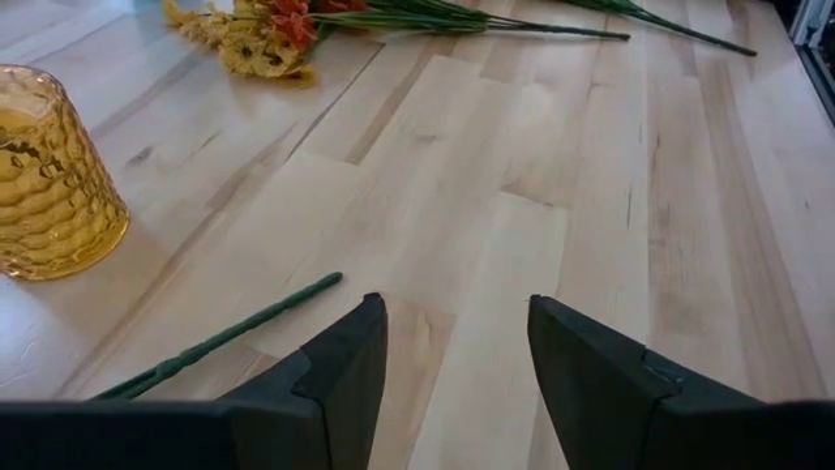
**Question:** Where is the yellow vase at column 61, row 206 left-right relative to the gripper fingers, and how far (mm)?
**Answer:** Close to 169 millimeters to the left.

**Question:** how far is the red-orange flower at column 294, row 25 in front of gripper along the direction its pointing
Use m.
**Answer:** 0.260 meters forward.

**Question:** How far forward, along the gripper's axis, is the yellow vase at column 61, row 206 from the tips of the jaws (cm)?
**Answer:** Estimated 8.1 centimeters.

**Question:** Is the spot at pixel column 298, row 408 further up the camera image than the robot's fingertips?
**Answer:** No.

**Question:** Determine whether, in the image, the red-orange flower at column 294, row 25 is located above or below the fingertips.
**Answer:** In the image, the red-orange flower at column 294, row 25 is above the fingertips.

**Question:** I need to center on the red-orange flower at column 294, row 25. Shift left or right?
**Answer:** Left.

